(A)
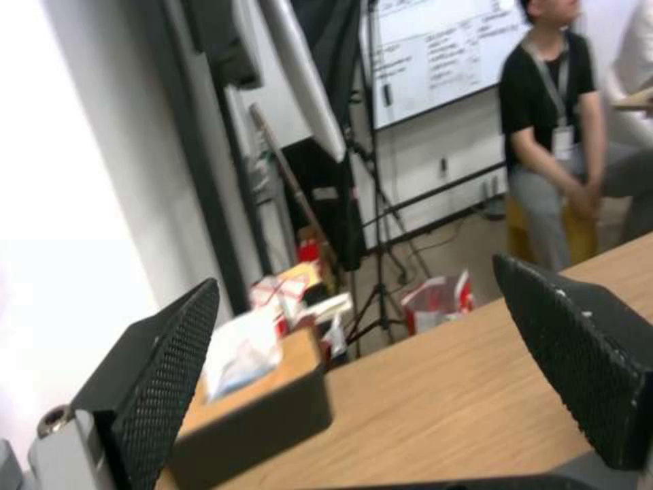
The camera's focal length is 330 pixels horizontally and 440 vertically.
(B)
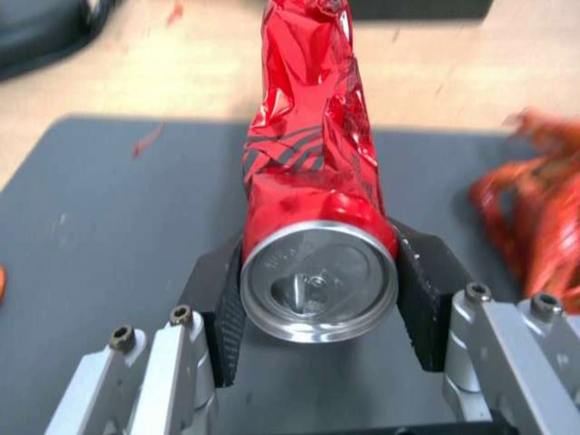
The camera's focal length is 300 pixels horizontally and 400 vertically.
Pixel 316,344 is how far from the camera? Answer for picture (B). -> roughly 12.9 centimetres
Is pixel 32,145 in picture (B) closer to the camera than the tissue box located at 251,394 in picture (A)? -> yes
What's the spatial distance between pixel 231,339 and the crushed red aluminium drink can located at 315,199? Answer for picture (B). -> roughly 3.9 centimetres
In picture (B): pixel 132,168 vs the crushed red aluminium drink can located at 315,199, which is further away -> pixel 132,168
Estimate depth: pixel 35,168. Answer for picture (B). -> roughly 18.9 centimetres
